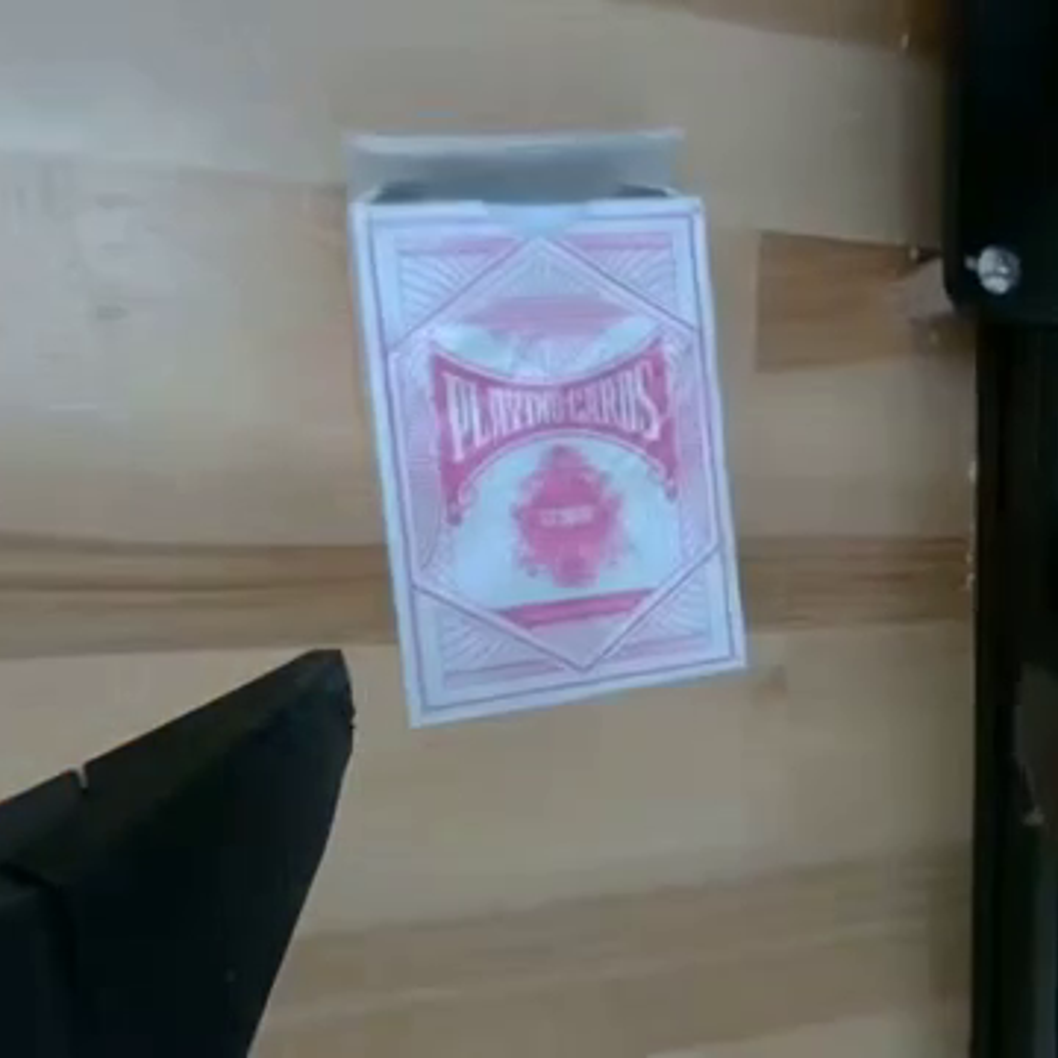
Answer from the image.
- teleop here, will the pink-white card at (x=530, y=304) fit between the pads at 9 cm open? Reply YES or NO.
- YES
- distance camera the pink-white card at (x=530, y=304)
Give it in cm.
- Approximately 18.5 cm.
